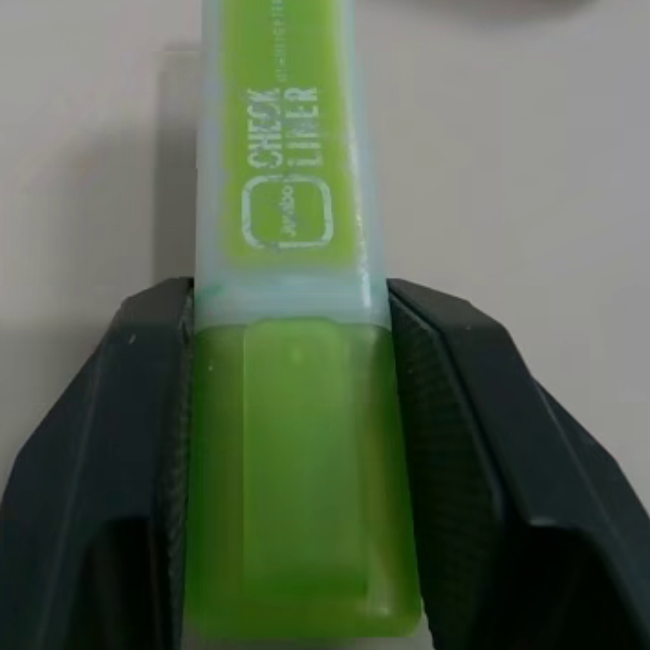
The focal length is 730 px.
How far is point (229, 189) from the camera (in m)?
0.098
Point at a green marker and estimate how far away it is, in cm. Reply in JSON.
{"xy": [284, 165], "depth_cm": 10.0}
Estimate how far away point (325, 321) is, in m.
0.087
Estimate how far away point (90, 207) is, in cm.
12.7
